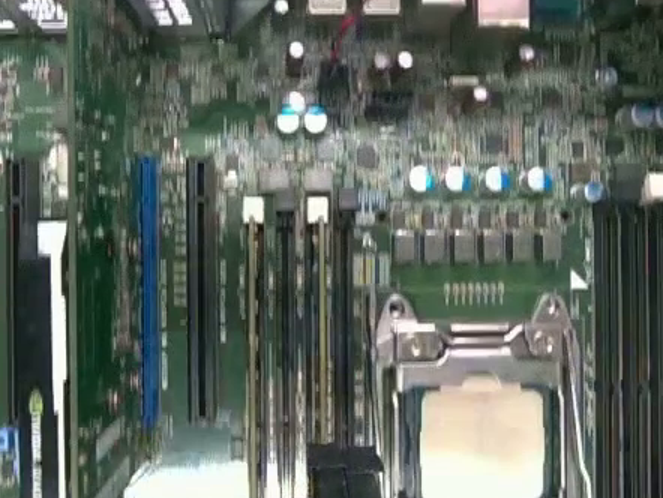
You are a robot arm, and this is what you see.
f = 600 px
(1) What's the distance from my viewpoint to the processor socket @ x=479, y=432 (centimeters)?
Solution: Around 20.7 centimetres.
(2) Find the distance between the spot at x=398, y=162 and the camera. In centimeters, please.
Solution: Around 21.2 centimetres.
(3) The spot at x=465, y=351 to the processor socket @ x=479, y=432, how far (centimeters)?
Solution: Around 2.8 centimetres.
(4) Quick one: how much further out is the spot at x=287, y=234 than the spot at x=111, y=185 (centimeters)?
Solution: Around 4.5 centimetres.
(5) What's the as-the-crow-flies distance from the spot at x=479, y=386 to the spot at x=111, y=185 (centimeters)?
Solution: Around 13.7 centimetres.
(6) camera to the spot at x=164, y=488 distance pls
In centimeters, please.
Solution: Around 20.5 centimetres.
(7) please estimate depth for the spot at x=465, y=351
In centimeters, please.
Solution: Around 20.9 centimetres.
